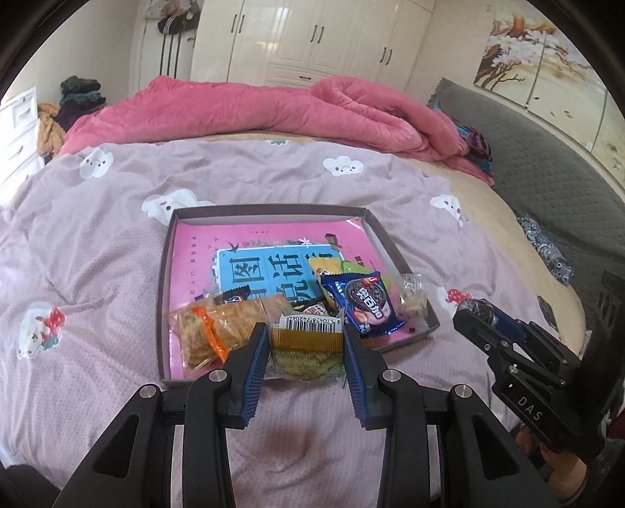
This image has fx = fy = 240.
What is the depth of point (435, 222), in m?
0.438
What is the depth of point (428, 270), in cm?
36.3
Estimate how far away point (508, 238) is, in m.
0.627
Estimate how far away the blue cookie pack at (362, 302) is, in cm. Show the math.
Actual span ≈ 6.9 cm
Opposite edges: (347, 273), (379, 335)
Apparent span = √((379 − 347)² + (335 − 273)²) = 70 px
Depth = focal length × actual span / apparent span = 240 × 6.9 / 70 = 23.7 cm
